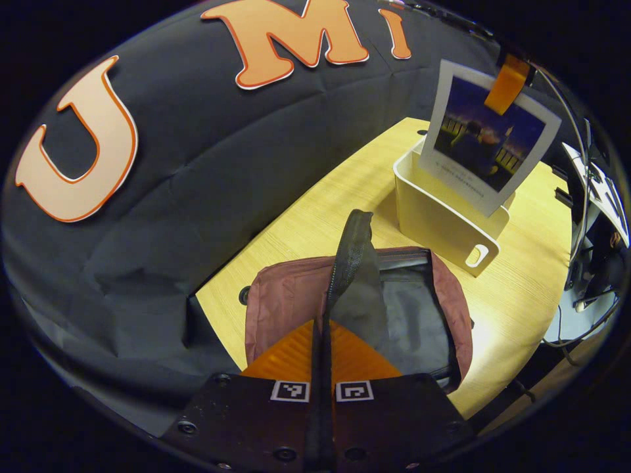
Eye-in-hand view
Q: If I'm looking through this camera, how far away is the schoolbag at (x=282, y=295)?
1) 79mm
2) 355mm
3) 215mm
4) 130mm
A: 2
Q: If I'm looking through this camera, how far away is the point at (x=139, y=297)?
1) 74mm
2) 34mm
3) 349mm
4) 161mm
A: 3
Q: If I'm looking through this camera, how far away is the point at (x=344, y=171)?
1) 314mm
2) 661mm
3) 150mm
A: 2
